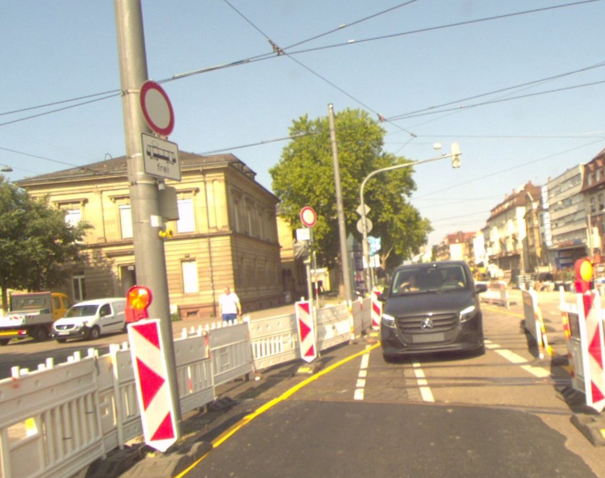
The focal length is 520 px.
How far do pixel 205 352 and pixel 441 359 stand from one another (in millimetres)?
4780

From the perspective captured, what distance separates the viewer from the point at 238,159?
40828mm

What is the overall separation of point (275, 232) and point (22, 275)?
73.6ft

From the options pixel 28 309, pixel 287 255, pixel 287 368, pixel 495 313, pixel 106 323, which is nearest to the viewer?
pixel 287 368

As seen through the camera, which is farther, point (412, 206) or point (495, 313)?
point (412, 206)

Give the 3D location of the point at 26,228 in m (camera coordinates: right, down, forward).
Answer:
(-13.94, -0.43, 30.17)

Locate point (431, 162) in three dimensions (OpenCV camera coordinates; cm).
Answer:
(500, -287, 1940)

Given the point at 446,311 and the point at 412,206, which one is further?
the point at 412,206

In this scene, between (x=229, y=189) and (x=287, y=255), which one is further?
(x=287, y=255)

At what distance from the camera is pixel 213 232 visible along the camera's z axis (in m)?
35.0

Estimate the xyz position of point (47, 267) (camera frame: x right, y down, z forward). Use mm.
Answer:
(-13578, 1686, 31433)

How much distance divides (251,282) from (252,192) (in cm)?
735

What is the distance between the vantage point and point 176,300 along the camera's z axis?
35.1 m

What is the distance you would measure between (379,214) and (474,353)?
116 feet

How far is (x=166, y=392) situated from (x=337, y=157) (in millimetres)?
30647

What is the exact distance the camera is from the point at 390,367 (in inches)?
375

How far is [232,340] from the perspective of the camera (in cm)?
895

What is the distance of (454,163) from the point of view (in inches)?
762

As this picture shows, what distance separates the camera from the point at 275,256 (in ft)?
154

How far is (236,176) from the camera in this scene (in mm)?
37261

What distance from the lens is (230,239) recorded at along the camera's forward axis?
3479cm

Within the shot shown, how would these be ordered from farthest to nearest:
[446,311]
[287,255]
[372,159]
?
[287,255]
[372,159]
[446,311]

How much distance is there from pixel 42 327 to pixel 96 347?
21.9 ft
